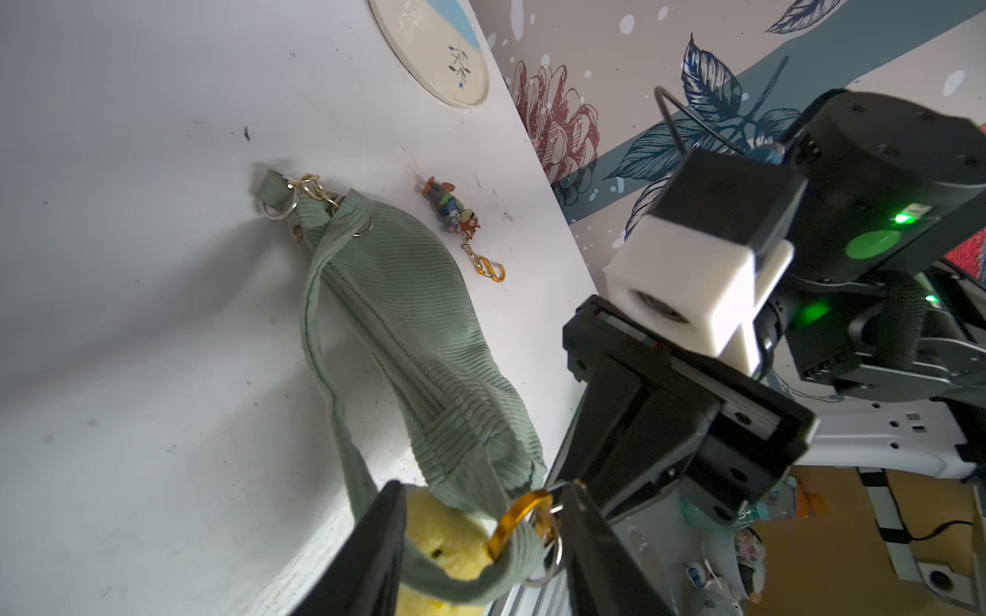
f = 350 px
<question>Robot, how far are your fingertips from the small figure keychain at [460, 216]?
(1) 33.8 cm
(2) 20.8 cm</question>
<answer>(1) 33.8 cm</answer>
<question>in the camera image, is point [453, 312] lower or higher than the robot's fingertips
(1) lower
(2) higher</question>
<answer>(2) higher</answer>
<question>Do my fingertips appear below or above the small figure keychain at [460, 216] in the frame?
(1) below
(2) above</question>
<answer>(1) below</answer>
